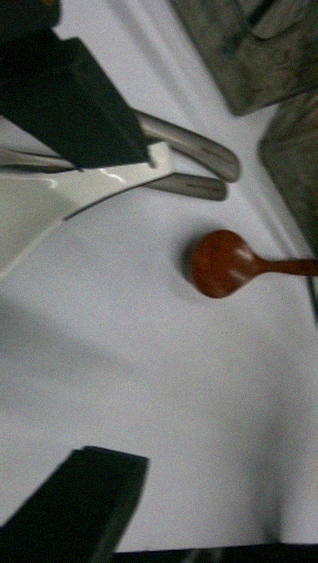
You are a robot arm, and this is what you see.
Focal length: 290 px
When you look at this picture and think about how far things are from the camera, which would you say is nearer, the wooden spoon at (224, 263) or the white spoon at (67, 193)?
white spoon

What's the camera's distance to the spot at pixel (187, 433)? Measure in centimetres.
19.5

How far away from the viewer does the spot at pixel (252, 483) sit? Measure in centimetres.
25.8

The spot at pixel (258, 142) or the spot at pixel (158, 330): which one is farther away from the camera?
spot at pixel (258, 142)

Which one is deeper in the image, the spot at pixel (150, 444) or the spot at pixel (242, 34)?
spot at pixel (150, 444)

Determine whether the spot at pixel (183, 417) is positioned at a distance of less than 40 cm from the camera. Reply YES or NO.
YES.

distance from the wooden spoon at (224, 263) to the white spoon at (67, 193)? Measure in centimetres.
10.0

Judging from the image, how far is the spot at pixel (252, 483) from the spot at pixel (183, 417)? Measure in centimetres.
13.3

